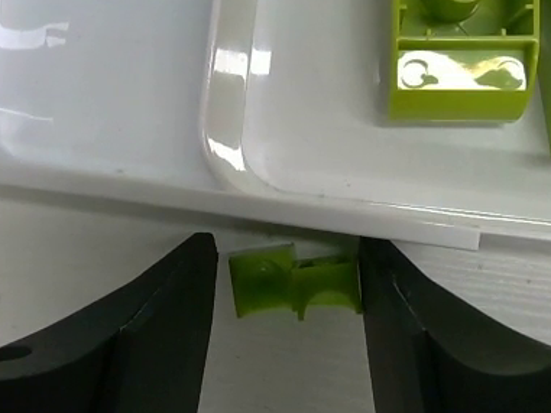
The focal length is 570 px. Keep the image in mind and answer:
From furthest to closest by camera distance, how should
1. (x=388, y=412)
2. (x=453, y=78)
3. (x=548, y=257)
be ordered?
(x=548, y=257) > (x=453, y=78) > (x=388, y=412)

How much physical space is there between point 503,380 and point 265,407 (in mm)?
124

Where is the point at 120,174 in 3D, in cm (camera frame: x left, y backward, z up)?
(4.1, -15.6, 0.9)

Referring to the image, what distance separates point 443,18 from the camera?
0.126 metres

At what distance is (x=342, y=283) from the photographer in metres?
0.145

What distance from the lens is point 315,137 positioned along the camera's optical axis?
148 mm

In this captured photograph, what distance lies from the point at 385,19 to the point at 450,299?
0.262ft

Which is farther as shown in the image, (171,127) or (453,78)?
(171,127)

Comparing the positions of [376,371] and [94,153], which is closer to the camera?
[376,371]

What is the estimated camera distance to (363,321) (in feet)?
0.464

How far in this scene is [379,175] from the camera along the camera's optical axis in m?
0.146

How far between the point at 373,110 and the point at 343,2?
2.9cm

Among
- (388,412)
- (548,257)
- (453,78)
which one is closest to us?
(388,412)

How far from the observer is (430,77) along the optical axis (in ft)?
0.403

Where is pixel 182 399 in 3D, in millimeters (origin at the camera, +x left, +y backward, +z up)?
(17, -110, -36)

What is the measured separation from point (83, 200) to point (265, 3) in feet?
0.240

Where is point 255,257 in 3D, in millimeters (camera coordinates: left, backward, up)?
(5, -147, -13)

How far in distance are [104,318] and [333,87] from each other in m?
0.084

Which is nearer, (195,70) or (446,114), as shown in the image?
(446,114)

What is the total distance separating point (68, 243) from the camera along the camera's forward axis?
0.163 m

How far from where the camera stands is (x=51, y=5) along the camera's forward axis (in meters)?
0.157

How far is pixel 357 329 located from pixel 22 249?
0.096m

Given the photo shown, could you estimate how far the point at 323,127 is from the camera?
5.80 inches
